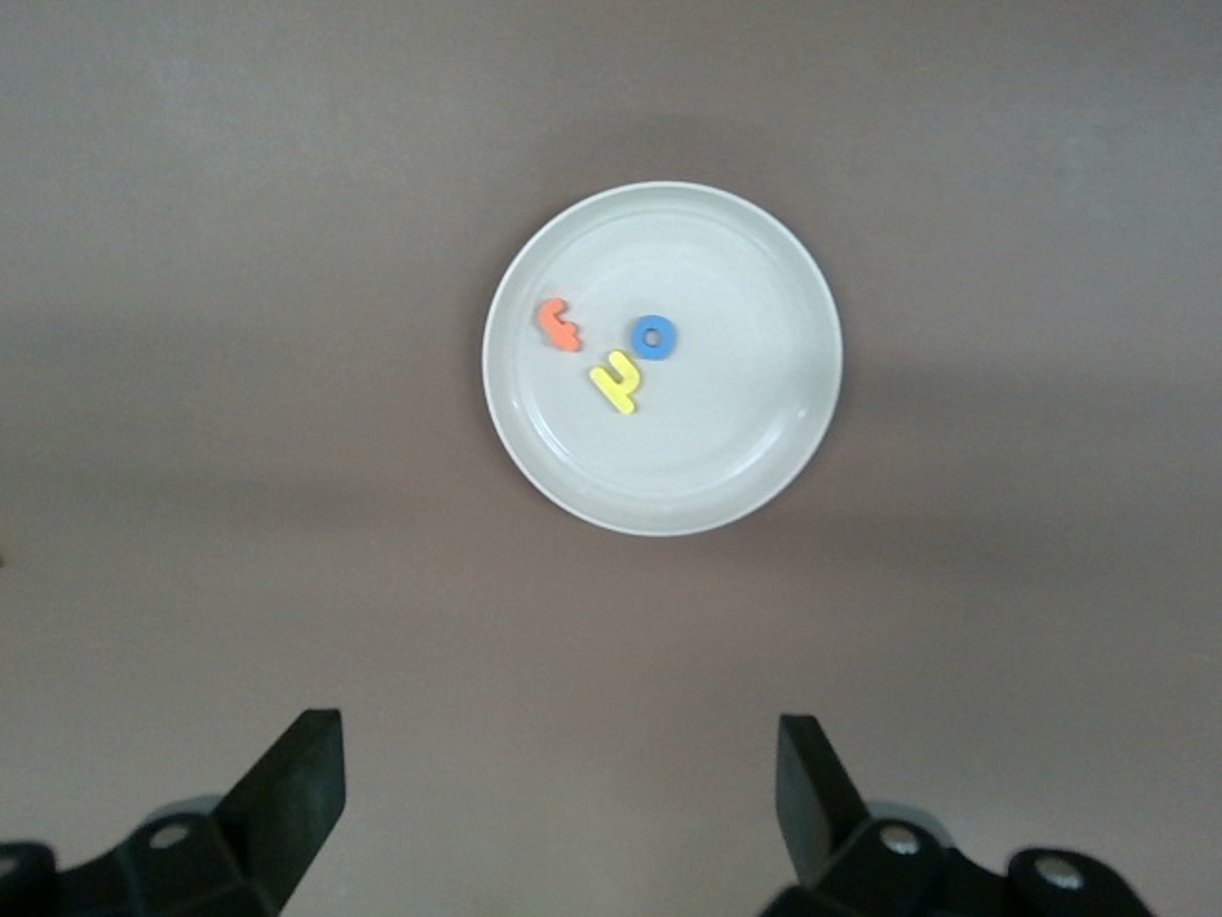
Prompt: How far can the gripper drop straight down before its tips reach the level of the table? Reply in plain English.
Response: The drop is 0.291 m.

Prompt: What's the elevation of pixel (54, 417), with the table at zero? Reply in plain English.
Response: It's 0.000 m up.

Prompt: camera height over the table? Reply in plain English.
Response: The camera is at 0.429 m.

